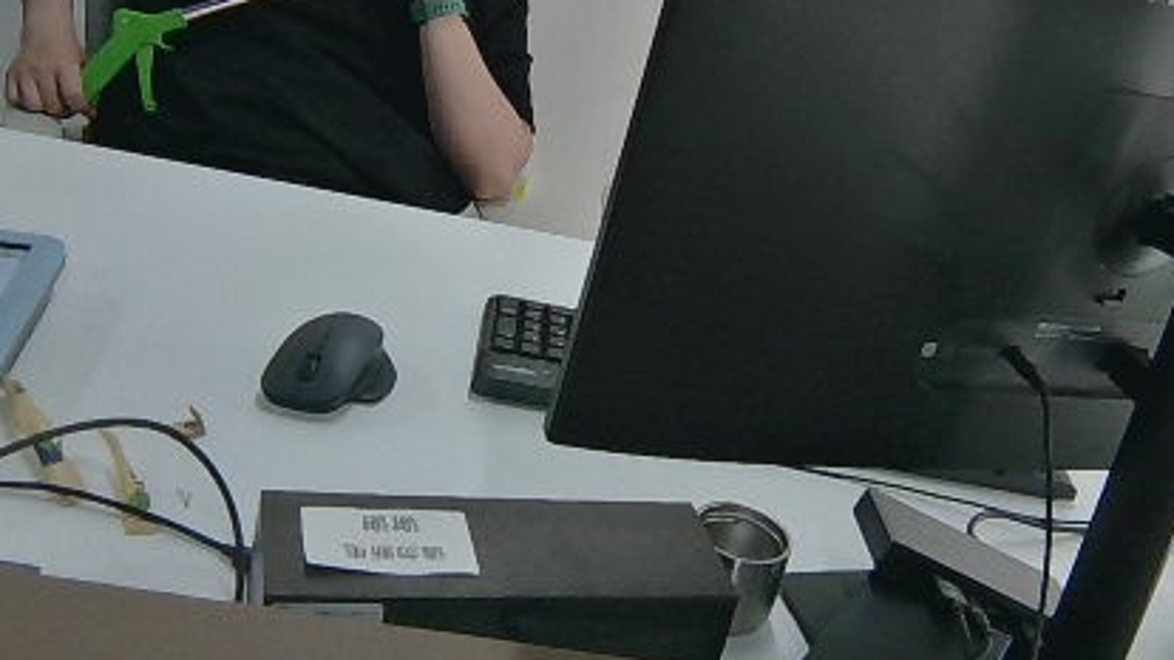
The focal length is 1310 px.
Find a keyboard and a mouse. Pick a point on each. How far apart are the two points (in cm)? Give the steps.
Keyboard: at (520, 346), depth ≈ 93.8 cm
Mouse: at (333, 363), depth ≈ 83.5 cm
Difference in the image plane ≈ 10.7 cm
Depth difference = 93.8 − 83.5 = 10.3 cm
Total distance = √(difference in the image plane² + depth difference²) = √(10.7² + 10.3²) = 14.9 cm
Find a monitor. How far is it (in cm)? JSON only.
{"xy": [957, 35], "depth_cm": 55.7}
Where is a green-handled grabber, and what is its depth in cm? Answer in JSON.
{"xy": [137, 35], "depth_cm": 148.3}
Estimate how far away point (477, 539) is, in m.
0.64
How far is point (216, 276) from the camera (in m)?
0.97
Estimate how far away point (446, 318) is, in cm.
99.2
